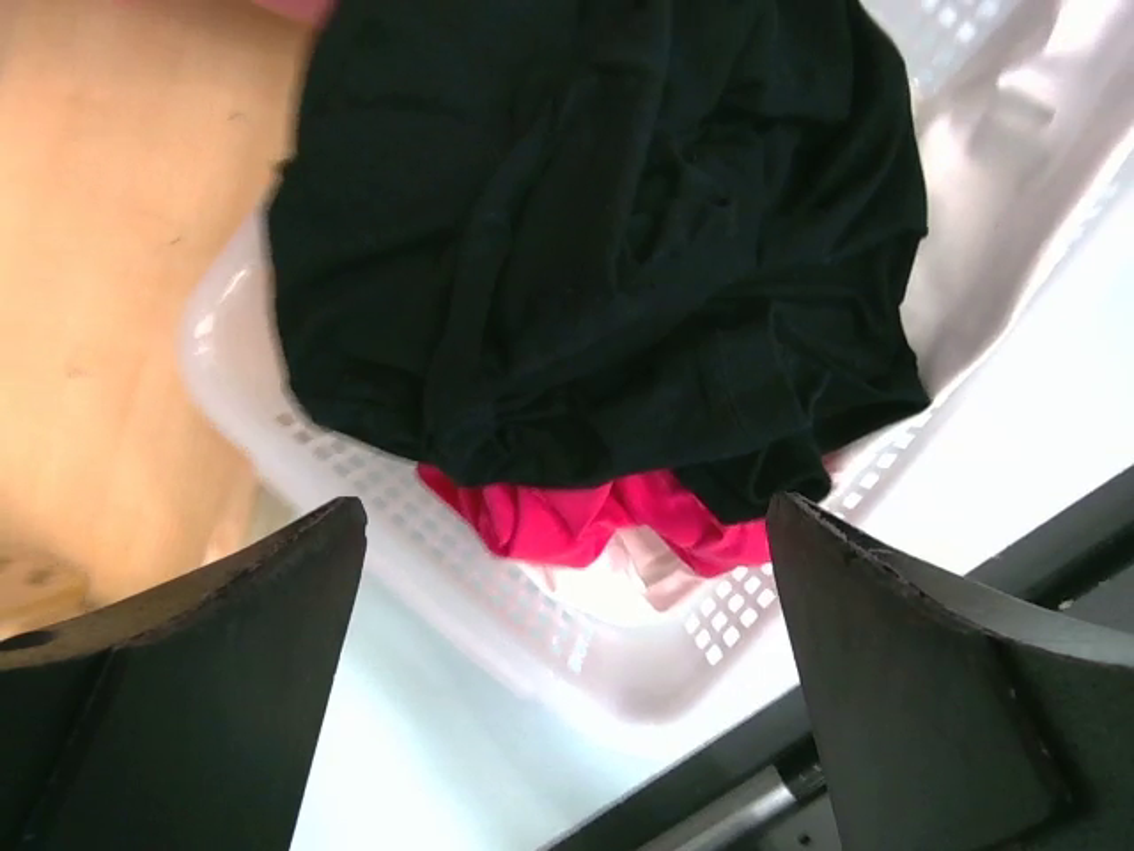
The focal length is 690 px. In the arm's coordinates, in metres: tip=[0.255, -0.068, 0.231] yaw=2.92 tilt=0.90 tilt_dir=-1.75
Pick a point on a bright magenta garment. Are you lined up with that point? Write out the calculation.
Bright magenta garment: at (528, 523)
Going straight down, the gripper lands at: (584, 481)
Offset right in the picture: about -0.023 m
Offset up in the picture: about -0.019 m
Picture right, in the arm's axes = (cos(yaw), sin(yaw)) = (cos(2.92), sin(2.92)) = (-0.976, 0.220)
Picture up, in the arm's axes = (-sin(yaw), cos(yaw)) = (-0.220, -0.976)
Move = offset right * picture right + offset up * picture up = -0.023 * (-0.976, 0.220) + (-0.019) * (-0.220, -0.976) = (0.027, 0.013) m
New position = tip + move = (0.255, -0.068) + (0.027, 0.013) = (0.282, -0.055) m
Distance to move = sqrt(0.027^2 + 0.013^2) = 0.030 m
Lined up (within 0.02 m)? 0.030 >= 0.02, so no
